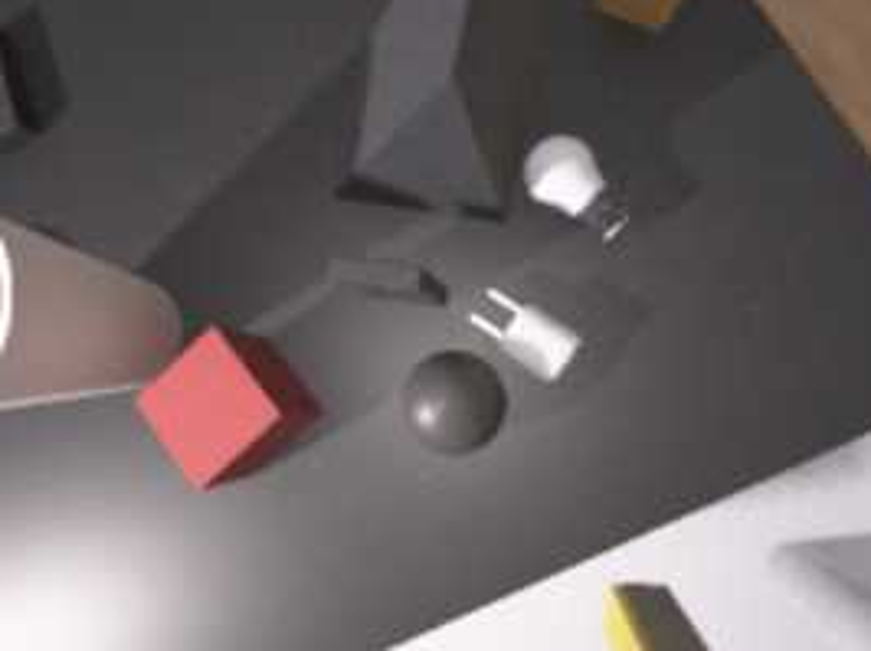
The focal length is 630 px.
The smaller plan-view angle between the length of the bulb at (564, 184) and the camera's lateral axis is 49°.
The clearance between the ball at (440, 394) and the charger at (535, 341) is 0.8 cm.
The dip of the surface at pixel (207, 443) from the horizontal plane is 0°.
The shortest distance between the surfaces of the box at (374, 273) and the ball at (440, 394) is 2.1 cm.
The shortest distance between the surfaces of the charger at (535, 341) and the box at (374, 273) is 1.4 cm.
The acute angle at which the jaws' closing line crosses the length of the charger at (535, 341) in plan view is 35°.
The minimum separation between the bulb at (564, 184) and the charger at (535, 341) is 3.6 cm.
